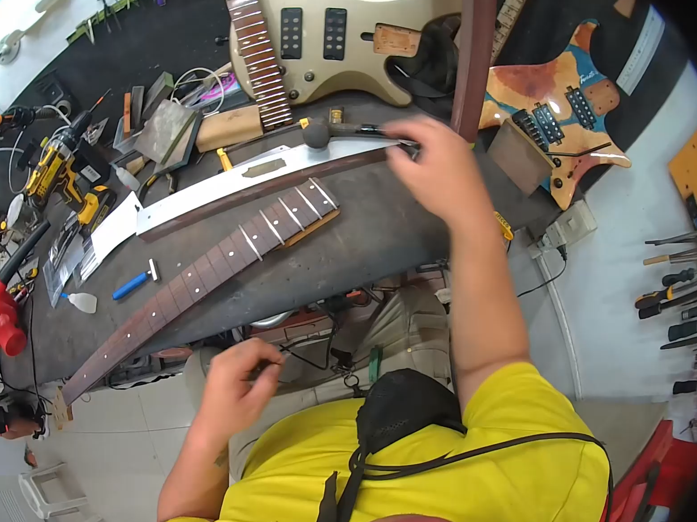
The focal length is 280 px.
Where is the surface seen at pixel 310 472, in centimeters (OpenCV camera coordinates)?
(-3.7, 23.6, 23.9)

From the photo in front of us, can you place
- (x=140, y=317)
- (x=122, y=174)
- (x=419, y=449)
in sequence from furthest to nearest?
1. (x=122, y=174)
2. (x=140, y=317)
3. (x=419, y=449)

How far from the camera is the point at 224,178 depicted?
40.3cm

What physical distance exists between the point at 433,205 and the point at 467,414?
0.25 metres

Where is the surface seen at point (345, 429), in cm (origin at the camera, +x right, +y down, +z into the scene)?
(0.1, 22.8, 32.5)

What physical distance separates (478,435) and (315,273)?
0.952 feet

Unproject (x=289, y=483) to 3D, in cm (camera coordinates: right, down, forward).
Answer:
(-5.7, 23.8, 21.8)

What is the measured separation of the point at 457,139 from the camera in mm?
258

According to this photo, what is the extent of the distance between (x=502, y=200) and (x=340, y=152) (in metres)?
0.30

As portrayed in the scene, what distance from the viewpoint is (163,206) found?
0.38 meters

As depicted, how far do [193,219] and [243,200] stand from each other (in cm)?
9.3

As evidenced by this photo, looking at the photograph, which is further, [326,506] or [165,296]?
[165,296]

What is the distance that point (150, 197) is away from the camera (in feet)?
1.35

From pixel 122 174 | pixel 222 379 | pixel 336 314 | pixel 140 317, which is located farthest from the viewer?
pixel 336 314

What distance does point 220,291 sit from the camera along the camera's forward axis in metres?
0.37

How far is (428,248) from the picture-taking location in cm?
41.0

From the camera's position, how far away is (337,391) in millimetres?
492

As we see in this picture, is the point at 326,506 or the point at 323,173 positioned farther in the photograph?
the point at 323,173

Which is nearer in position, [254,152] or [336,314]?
[254,152]

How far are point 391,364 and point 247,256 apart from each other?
0.36 meters

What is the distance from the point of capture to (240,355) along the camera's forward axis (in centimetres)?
27.7

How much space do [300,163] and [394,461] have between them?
0.42 m

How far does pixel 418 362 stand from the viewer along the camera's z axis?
50.8 centimetres
